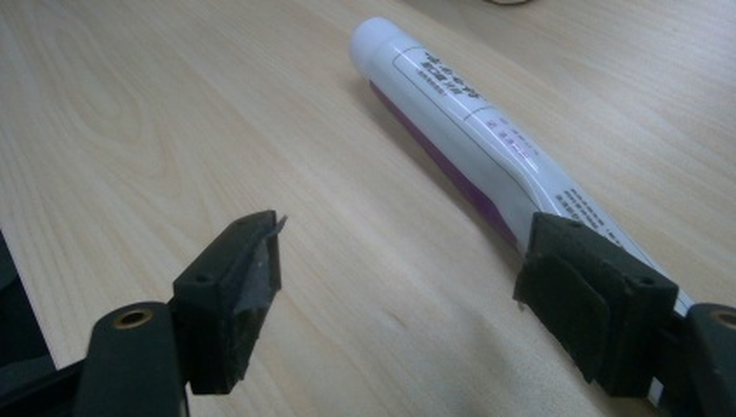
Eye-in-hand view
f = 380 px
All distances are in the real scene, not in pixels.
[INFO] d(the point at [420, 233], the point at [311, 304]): 0.050 m.
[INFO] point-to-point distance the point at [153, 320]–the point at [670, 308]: 0.087 m.
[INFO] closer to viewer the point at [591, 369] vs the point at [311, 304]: The point at [591, 369].
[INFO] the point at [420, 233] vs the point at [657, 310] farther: The point at [420, 233].
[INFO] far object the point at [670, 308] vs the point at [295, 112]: The point at [295, 112].
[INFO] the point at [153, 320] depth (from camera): 0.062 m.
